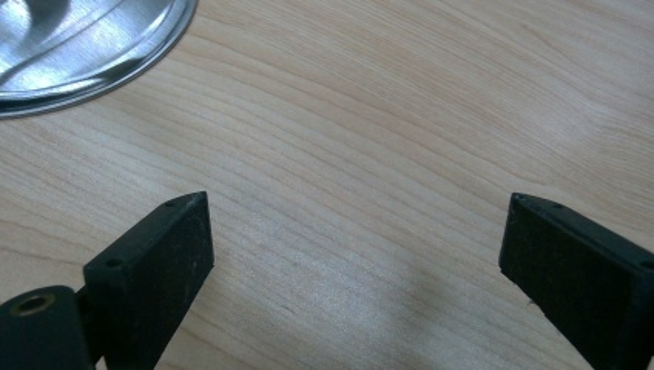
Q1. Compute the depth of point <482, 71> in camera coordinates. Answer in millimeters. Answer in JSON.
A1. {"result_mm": 167}

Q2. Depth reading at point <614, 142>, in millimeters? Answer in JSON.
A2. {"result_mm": 158}

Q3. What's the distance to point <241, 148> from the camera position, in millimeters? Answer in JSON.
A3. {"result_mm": 134}

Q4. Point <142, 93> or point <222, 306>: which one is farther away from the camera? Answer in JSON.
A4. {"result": "point <142, 93>"}

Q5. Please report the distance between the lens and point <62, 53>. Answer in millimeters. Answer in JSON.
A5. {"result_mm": 141}

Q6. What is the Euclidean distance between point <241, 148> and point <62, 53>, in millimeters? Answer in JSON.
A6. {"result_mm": 88}

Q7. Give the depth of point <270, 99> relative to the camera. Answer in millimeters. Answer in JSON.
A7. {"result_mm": 145}

